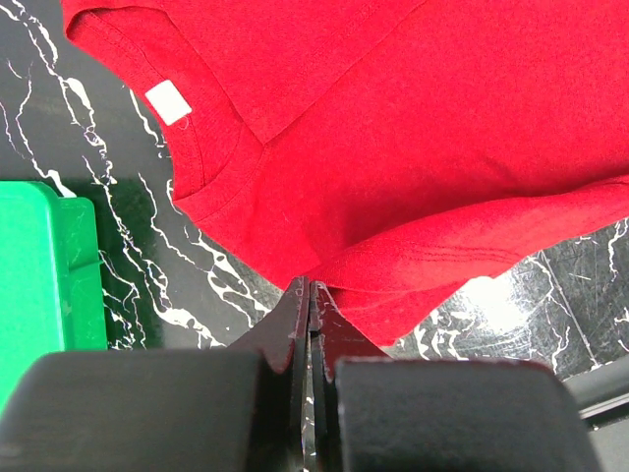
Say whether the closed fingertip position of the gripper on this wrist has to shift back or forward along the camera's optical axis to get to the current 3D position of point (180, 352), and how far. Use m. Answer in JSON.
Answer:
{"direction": "back", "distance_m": 0.114}

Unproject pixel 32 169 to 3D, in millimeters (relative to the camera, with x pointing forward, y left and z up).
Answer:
(306, 228, 57)

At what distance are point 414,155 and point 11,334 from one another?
306mm

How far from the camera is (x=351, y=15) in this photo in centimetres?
23.8

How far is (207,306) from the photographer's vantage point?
305mm

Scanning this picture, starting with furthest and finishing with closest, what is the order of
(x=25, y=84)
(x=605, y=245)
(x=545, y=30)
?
(x=25, y=84)
(x=605, y=245)
(x=545, y=30)

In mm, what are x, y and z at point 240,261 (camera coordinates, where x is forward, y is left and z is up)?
(294, 58, -16)

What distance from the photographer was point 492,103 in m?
0.24

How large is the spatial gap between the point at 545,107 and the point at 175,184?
249 mm

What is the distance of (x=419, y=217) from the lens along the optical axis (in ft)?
0.83

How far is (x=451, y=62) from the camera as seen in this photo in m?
0.23

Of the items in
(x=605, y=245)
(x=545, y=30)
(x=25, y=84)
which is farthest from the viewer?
(x=25, y=84)

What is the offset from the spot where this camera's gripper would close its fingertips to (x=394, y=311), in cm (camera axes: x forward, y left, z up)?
(9.6, -5.2, -2.6)

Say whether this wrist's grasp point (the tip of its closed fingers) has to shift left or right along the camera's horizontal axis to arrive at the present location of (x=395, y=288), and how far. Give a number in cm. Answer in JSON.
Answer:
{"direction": "right", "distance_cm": 4.2}

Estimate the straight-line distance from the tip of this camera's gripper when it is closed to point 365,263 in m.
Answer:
0.05

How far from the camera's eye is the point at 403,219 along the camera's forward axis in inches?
10.07

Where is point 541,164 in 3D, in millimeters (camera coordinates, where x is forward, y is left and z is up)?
(240, -142, 47)

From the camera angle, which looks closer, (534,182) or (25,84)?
(534,182)

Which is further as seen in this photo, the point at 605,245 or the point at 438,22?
the point at 605,245

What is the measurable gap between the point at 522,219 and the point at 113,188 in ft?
0.94

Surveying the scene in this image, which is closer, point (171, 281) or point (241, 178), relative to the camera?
point (241, 178)

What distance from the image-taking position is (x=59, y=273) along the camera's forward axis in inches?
9.88

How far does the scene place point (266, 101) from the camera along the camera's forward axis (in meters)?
0.25

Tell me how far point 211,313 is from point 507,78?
26.6 cm

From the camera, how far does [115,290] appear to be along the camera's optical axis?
0.32 m

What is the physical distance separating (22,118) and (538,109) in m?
0.38

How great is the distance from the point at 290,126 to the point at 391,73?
0.07m
